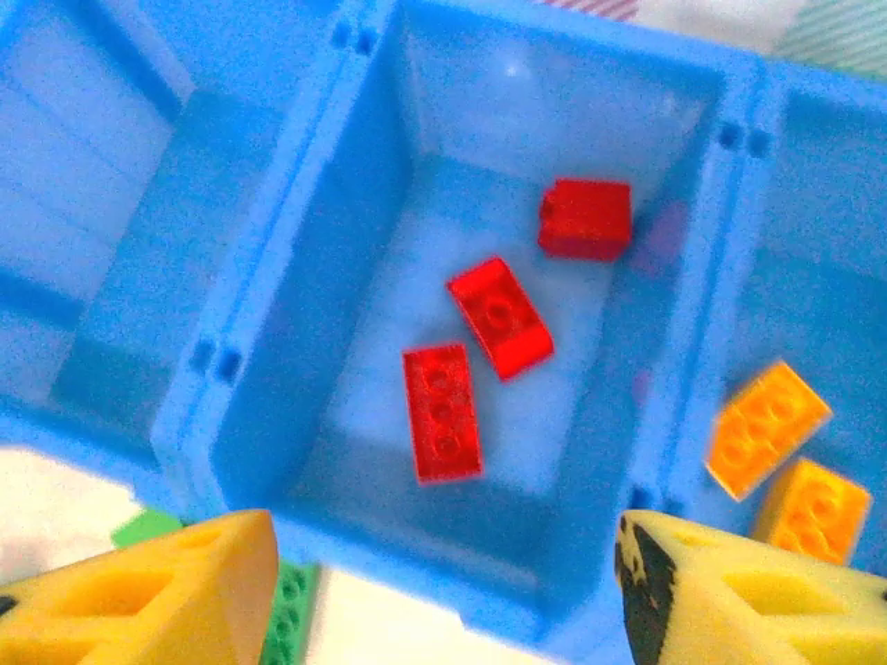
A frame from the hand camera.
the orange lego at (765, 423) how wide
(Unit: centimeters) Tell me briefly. That'd be about 3.5 centimetres.
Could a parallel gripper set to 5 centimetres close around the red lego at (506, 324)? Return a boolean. true
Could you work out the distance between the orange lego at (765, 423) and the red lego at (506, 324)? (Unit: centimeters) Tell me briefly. Best guess: 13.0 centimetres.
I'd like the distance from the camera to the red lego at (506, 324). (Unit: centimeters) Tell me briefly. The depth is 27.2 centimetres.
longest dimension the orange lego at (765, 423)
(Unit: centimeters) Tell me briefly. Estimated 6.3 centimetres.
